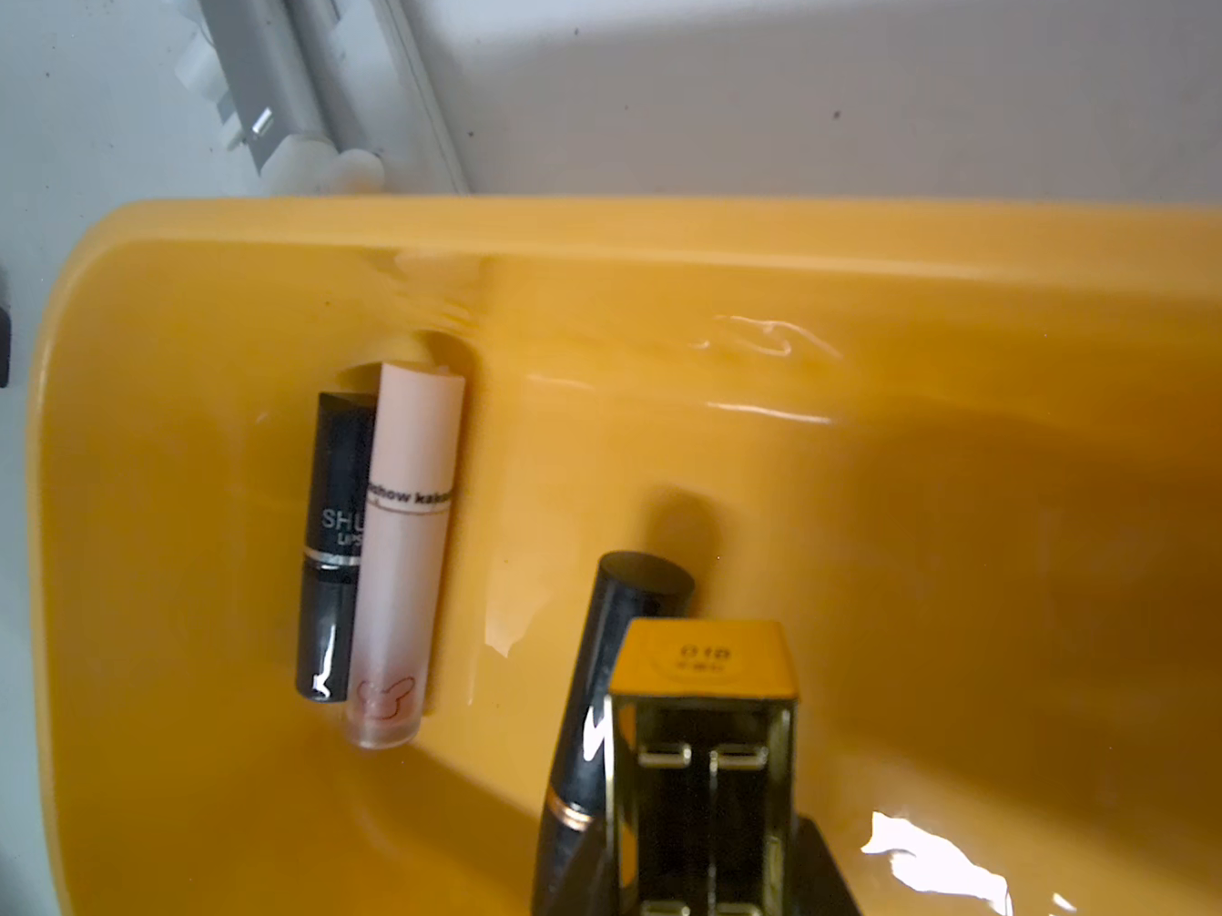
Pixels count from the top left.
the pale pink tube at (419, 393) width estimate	0.019 metres.
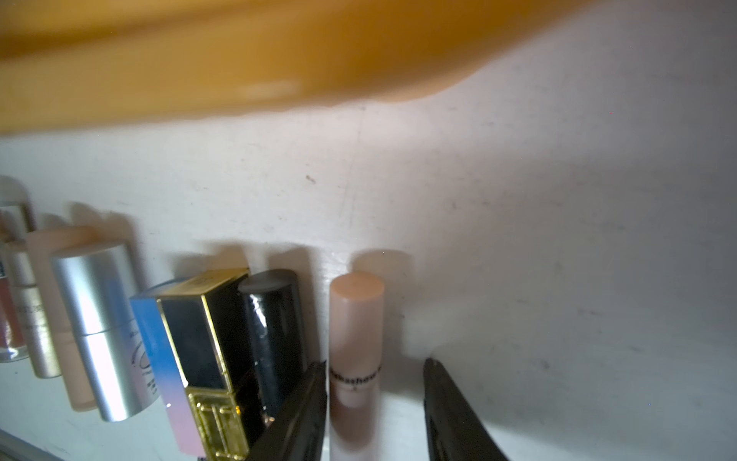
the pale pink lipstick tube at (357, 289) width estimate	0.017 metres.
